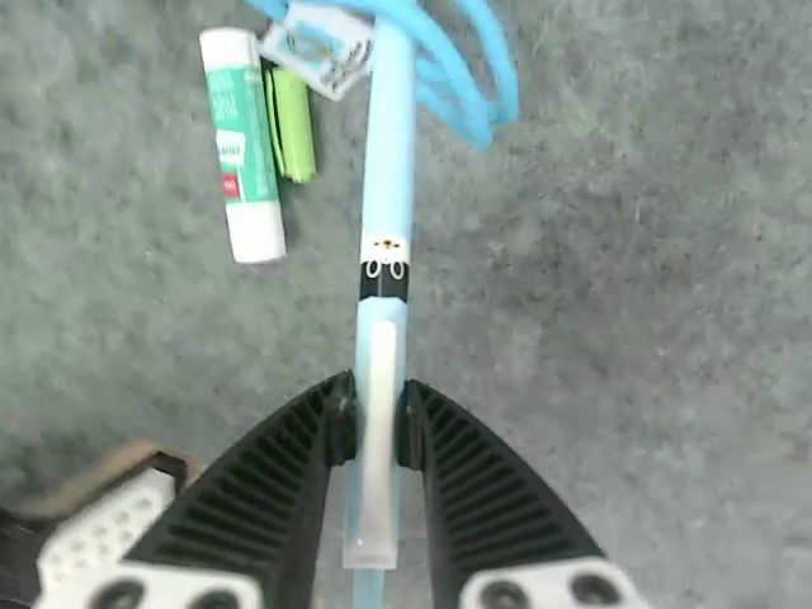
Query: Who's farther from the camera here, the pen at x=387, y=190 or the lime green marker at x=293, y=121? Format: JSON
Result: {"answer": "lime green marker"}
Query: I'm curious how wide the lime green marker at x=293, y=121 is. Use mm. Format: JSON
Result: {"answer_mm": 16}
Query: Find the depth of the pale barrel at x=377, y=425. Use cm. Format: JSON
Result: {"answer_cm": 13.3}
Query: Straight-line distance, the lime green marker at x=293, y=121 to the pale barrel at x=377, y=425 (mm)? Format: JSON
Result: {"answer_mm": 136}
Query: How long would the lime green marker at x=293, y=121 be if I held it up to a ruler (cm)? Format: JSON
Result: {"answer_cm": 4.2}
